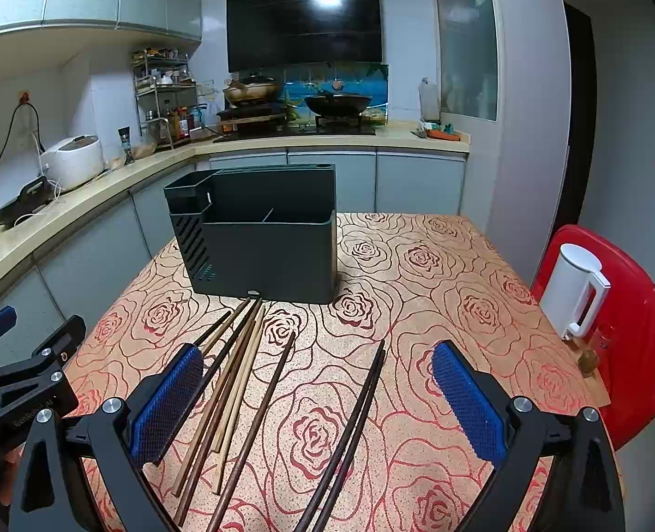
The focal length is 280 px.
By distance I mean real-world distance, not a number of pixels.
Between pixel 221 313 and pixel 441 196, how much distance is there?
3.490 feet

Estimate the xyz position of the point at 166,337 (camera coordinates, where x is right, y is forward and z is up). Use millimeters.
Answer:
(-203, 311, -91)

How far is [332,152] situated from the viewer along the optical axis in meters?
1.086

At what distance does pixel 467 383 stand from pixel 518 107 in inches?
38.36

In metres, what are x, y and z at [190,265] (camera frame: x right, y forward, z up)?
(-0.190, 0.364, 0.001)

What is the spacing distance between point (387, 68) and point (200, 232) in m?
1.526

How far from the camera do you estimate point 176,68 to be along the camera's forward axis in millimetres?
1192

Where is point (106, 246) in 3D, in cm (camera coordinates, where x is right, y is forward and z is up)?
(-66.8, 67.2, 6.2)

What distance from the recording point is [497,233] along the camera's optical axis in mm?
897

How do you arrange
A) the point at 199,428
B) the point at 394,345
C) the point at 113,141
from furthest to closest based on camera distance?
the point at 113,141
the point at 394,345
the point at 199,428

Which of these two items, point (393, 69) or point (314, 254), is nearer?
point (314, 254)

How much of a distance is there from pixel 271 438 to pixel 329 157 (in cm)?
106.5

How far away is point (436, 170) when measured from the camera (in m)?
1.072

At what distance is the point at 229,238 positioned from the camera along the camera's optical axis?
0.328 meters

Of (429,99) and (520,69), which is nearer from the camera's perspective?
(520,69)

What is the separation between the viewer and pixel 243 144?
109.3cm

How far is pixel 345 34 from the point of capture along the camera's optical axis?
1120 mm

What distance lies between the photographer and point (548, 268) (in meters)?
0.696

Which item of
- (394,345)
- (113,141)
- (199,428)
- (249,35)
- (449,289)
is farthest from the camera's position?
(249,35)

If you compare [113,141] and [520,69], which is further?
[113,141]

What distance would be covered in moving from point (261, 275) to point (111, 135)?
4.150 ft

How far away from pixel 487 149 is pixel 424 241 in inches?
24.72

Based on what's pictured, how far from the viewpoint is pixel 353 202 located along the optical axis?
1.193 meters
